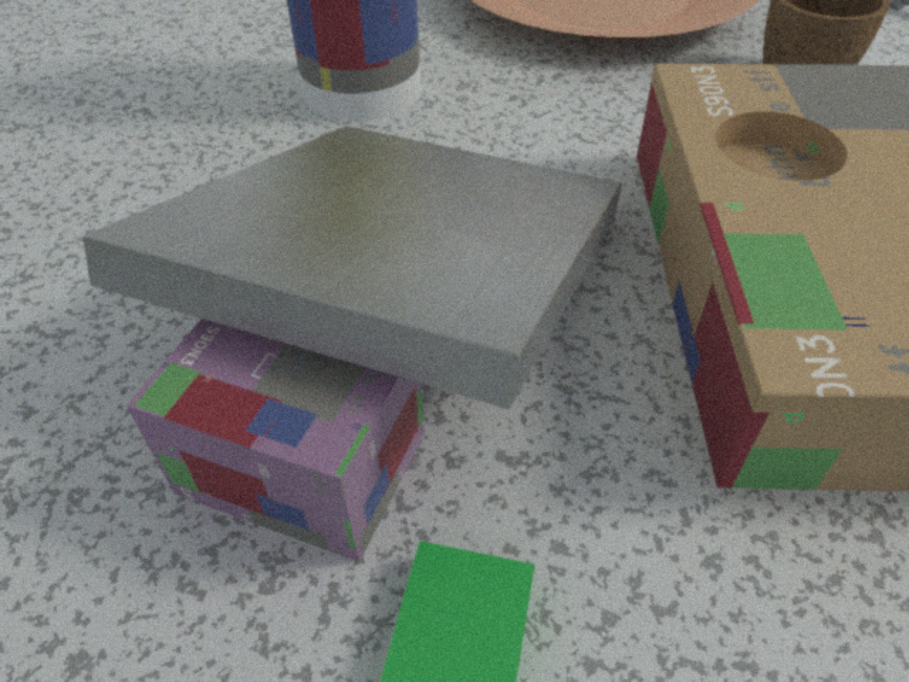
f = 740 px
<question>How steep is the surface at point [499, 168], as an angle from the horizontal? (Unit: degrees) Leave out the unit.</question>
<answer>18</answer>
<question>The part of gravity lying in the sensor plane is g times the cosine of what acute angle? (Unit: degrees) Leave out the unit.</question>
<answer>47</answer>
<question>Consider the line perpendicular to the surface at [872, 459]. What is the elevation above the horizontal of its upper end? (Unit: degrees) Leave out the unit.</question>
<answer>0</answer>
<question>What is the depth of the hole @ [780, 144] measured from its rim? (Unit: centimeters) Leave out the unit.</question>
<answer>1.3</answer>
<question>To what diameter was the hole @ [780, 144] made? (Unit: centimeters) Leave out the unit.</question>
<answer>4.5</answer>
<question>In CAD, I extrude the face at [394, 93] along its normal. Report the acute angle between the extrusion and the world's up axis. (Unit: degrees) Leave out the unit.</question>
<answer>90</answer>
